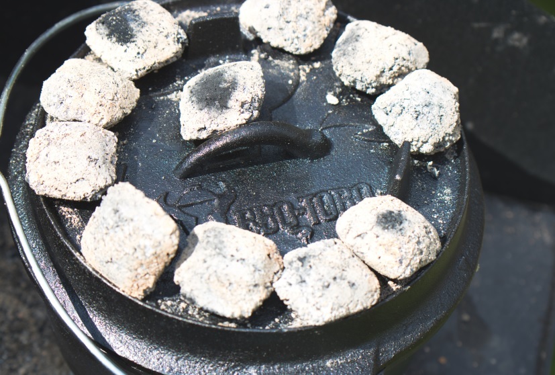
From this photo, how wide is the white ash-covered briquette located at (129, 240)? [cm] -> about 5 centimeters
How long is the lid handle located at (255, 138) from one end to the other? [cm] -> about 9 centimeters
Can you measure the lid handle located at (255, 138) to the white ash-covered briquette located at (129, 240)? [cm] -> about 9 centimeters
